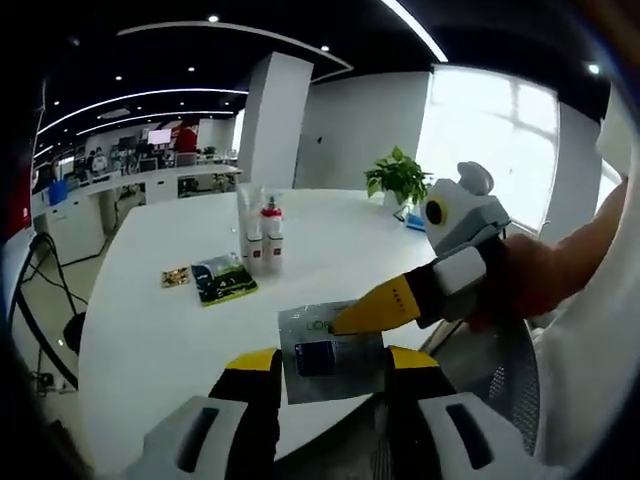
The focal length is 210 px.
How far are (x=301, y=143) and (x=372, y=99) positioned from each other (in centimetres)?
155.3

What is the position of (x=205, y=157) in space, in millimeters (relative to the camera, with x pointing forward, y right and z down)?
(3842, -2820, -2166)

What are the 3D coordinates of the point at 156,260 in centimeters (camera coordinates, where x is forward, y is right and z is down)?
(37.9, -41.3, 1.8)

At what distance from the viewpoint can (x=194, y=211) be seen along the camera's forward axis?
0.712m

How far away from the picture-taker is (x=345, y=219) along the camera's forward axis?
2.847 ft

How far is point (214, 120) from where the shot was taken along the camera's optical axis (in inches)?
178.05

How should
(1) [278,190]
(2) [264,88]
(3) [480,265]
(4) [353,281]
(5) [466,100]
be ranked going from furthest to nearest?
(2) [264,88] > (5) [466,100] > (1) [278,190] > (4) [353,281] > (3) [480,265]

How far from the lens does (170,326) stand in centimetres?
24.3

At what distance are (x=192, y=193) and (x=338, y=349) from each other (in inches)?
164.15

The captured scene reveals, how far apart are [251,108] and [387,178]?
2.444 m

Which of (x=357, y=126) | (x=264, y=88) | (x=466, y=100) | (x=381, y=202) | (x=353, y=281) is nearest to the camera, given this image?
(x=353, y=281)

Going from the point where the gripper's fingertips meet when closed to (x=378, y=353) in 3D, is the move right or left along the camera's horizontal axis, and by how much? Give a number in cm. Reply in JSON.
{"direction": "right", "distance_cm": 3.2}

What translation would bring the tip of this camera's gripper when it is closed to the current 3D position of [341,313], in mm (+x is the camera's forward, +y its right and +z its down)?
(0, 10, -14)

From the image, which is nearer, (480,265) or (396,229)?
(480,265)

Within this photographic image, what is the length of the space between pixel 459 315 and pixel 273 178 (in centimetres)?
295.6

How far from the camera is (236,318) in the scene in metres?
0.299

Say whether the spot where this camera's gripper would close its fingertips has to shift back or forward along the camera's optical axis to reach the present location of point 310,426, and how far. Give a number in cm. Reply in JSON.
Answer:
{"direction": "forward", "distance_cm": 4.7}

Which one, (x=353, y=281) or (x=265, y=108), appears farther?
(x=265, y=108)

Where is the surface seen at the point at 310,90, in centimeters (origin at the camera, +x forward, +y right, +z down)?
(304.1, -35.2, -299.2)

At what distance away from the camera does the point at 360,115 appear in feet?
8.368

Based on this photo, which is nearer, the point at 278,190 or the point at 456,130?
the point at 278,190

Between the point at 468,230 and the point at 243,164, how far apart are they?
3100 mm

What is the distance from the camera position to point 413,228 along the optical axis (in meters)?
0.914

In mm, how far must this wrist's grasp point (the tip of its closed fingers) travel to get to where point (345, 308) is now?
21

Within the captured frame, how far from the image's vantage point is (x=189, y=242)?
0.486 m

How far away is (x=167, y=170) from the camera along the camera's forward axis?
2013 millimetres

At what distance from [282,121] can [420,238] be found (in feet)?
8.287
